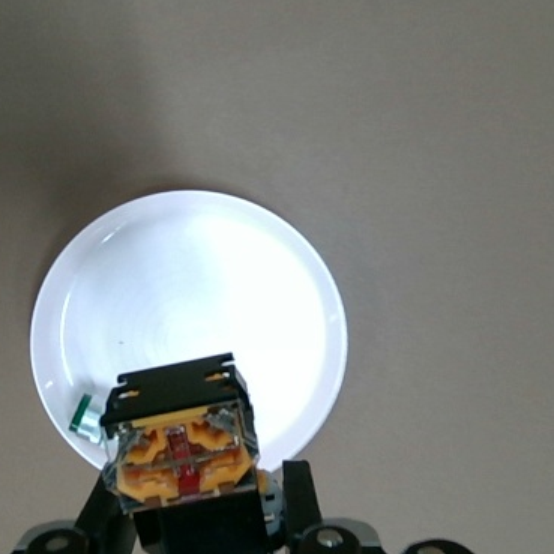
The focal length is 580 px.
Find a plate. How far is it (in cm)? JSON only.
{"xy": [195, 293], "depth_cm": 35.0}
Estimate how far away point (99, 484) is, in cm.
14.3
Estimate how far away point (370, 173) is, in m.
0.350
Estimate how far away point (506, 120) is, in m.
0.352
